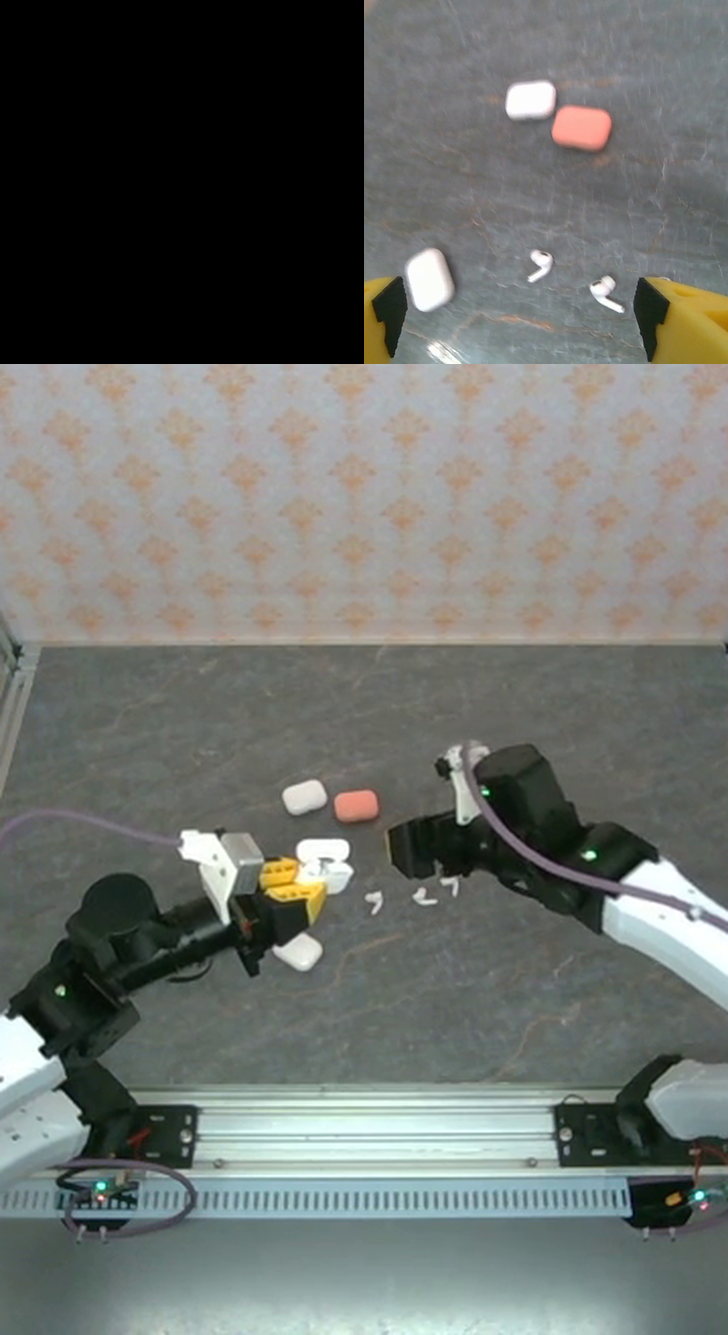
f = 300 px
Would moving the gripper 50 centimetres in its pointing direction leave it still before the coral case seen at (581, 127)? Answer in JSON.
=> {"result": false}
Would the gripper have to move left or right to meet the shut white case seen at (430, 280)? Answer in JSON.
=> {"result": "left"}
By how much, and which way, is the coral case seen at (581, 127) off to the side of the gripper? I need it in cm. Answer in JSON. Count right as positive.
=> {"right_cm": 6.5}
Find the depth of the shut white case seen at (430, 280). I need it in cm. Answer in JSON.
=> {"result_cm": 30.0}
